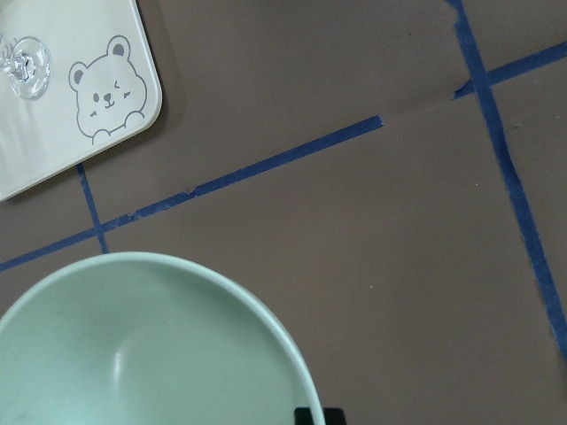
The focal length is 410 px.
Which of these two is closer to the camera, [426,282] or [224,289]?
[224,289]

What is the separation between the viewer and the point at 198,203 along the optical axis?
0.394 meters

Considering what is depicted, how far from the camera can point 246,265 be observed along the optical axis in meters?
0.378

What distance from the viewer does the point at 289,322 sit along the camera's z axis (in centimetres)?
36.6

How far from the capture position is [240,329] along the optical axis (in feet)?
0.605

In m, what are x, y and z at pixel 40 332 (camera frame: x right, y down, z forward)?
(-0.104, 0.052, 0.174)

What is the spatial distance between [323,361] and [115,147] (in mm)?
299

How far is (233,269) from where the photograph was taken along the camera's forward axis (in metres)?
0.385

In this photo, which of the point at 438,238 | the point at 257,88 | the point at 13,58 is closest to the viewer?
the point at 438,238

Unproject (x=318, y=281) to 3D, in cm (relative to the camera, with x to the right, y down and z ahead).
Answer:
(2.9, 6.0, 35.0)

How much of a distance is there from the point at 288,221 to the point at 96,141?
0.236 m

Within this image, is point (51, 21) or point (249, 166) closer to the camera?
point (249, 166)

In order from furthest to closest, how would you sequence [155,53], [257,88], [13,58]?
1. [13,58]
2. [155,53]
3. [257,88]

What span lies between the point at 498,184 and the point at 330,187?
4.85 inches

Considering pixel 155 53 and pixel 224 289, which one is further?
pixel 155 53

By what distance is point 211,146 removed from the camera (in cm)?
38.2

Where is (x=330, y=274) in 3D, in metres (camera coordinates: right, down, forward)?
(0.039, 0.054, 0.345)

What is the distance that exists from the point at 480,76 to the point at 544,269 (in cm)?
14.0

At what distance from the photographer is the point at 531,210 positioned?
280 millimetres

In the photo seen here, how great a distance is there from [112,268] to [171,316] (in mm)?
34

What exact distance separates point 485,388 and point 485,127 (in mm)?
190

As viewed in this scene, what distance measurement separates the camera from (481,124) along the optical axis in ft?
0.943

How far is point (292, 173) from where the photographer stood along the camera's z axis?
0.350 meters
